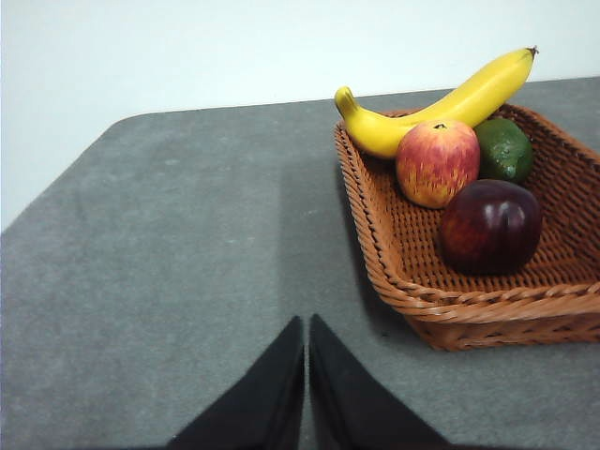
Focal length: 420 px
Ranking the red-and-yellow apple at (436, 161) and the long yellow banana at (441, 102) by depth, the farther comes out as the long yellow banana.
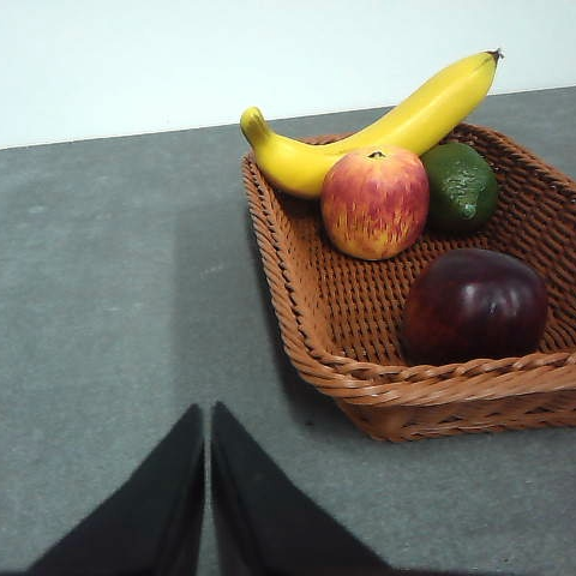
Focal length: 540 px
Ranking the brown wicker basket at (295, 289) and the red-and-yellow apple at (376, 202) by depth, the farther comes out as the red-and-yellow apple.
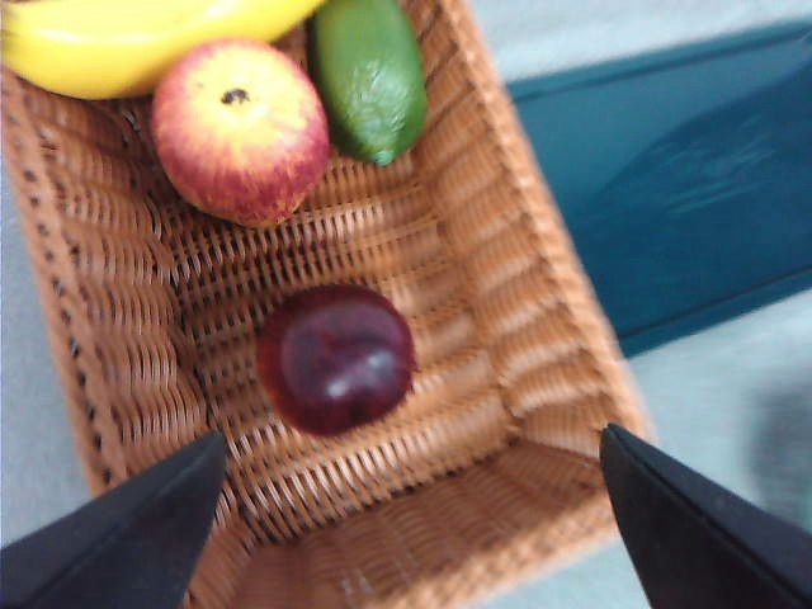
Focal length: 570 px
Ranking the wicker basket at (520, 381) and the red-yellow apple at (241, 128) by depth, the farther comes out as the wicker basket.
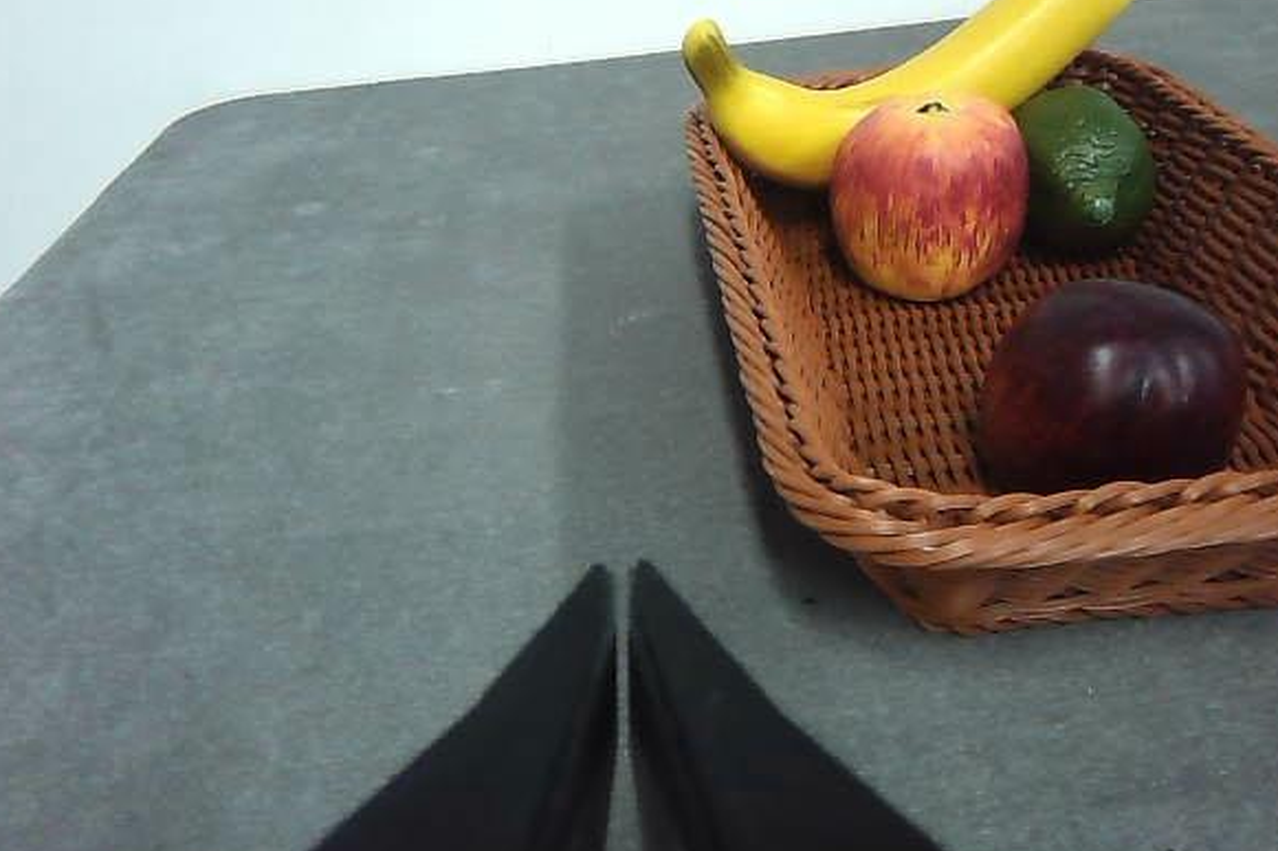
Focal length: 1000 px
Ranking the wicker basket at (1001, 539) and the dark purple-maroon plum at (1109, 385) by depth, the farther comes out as the dark purple-maroon plum.
